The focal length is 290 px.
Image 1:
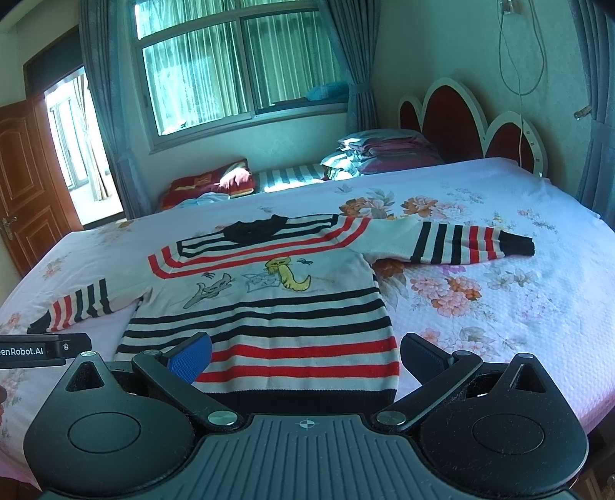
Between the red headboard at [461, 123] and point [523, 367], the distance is 165 centimetres.
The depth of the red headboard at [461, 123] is 127 centimetres.
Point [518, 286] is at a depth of 40 centimetres.
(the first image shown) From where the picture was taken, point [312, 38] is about 180 centimetres away.
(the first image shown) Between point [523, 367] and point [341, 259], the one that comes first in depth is point [523, 367].
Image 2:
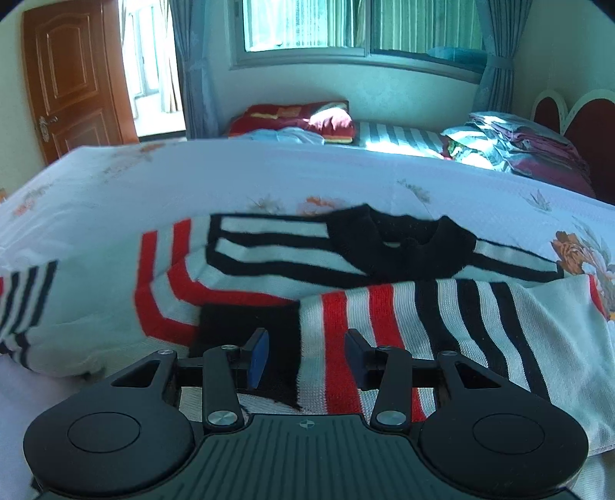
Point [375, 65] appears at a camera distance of 139 centimetres.
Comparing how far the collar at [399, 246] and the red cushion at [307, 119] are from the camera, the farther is the red cushion.
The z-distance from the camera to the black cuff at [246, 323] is 20 centimetres.
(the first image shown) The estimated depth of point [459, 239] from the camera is 53 centimetres.
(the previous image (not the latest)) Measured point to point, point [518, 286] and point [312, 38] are 238 centimetres apart.
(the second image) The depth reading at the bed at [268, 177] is 38 centimetres.
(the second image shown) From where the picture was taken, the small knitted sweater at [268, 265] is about 25 centimetres away.
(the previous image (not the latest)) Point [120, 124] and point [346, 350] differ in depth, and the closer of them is point [346, 350].
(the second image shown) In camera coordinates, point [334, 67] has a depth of 143 centimetres.
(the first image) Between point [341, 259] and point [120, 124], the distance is 214 centimetres.
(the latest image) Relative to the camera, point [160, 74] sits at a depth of 281 centimetres.
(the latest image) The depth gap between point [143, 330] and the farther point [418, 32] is 118 centimetres.
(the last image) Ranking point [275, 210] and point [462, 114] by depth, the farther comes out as point [462, 114].
